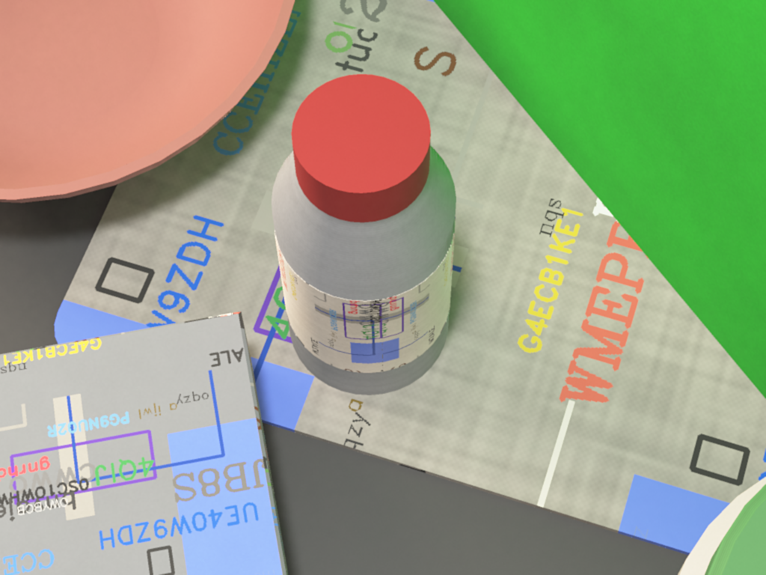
- Let me know the depth of the point at column 244, row 406.
- About 38.4 cm.
- In terms of distance to the camera, which is greater: the point at column 431, row 60 or the point at column 234, row 350?
- The point at column 431, row 60.
- Please tell me the depth of the bottle at column 365, row 236 as seen from the camera.
- About 35.3 cm.
- In terms of distance to the camera, which is greater: the point at column 167, row 516 or the point at column 646, row 280?
- The point at column 646, row 280.
- depth of the point at column 400, row 117
- About 34.6 cm.
- How far does the point at column 588, row 165 lie from the point of view of this shot?
- About 44.0 cm.
- The bottle at column 365, row 236 and the point at column 244, row 406: distance?
- About 5.8 cm.
